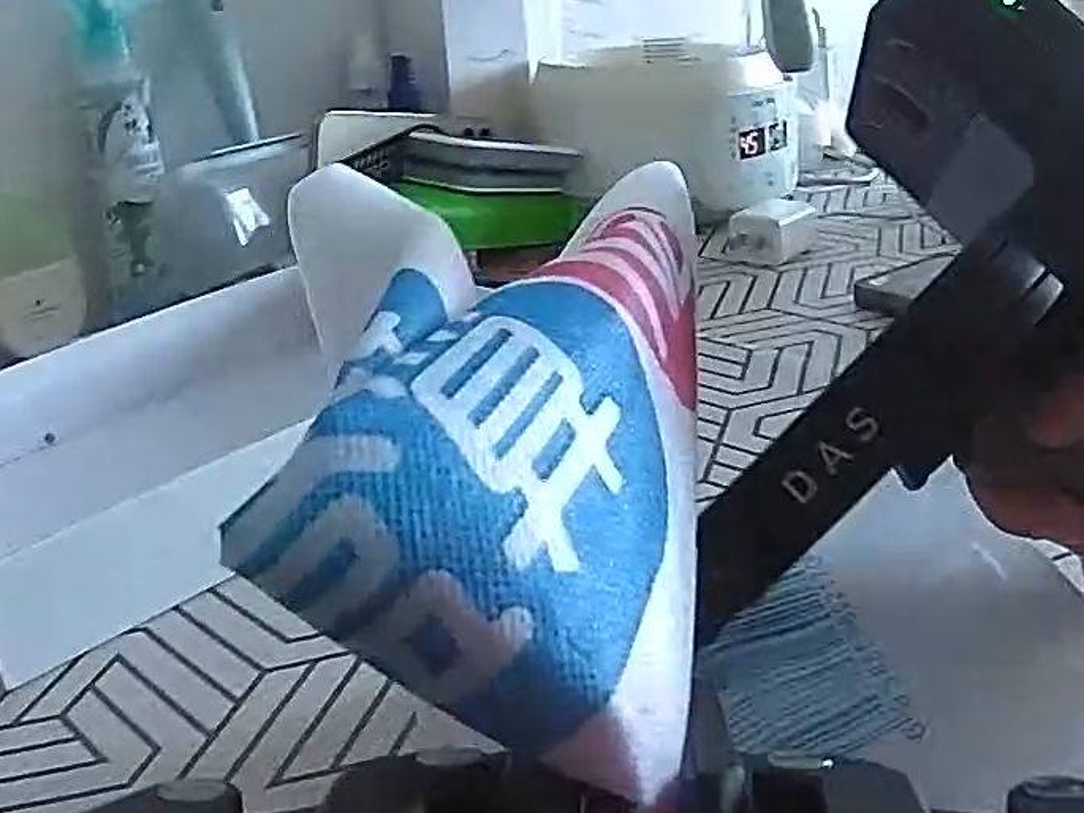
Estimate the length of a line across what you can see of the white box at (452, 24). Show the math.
True span ~ 9.3 cm
Opposite edges: (383, 30), (525, 18)
Apparent span = sqrt((525 - 383)**2 + (30 - 18)**2) = 143 px
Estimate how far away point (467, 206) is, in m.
0.648
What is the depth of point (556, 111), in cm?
72.0
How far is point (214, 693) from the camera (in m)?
0.319
